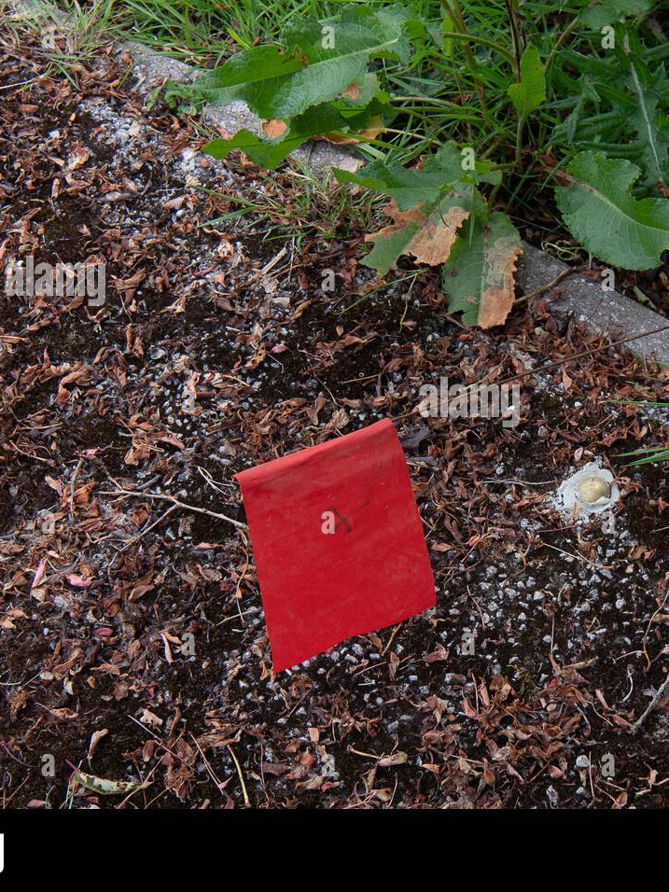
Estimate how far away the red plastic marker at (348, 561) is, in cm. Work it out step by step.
Edges: (312, 446), (361, 636)
Actual size across the view ≈ 12.3 cm
Apparent size = √((361 − 312)² + (636 − 446)²) = 196 px
Focal length ≈ 1230 px
Distance from the camera = focal length × actual size / apparent size = 1230 × 12.3 / 196 = 77.2 cm
